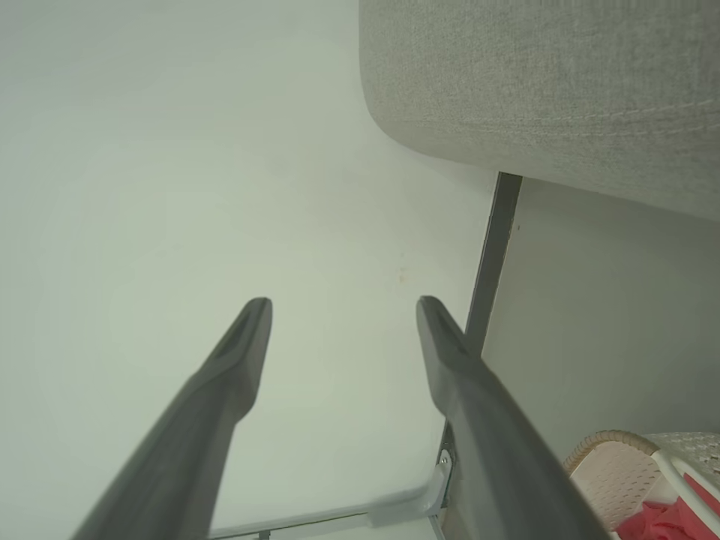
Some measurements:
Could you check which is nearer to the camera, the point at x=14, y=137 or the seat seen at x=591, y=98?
the seat seen at x=591, y=98

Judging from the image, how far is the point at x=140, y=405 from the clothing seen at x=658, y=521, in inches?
32.9 in

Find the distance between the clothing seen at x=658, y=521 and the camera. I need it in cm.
40.2 cm

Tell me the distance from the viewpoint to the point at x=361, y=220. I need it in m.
0.646 m

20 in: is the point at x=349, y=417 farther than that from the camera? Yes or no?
yes

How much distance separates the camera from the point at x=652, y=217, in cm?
45.5 cm

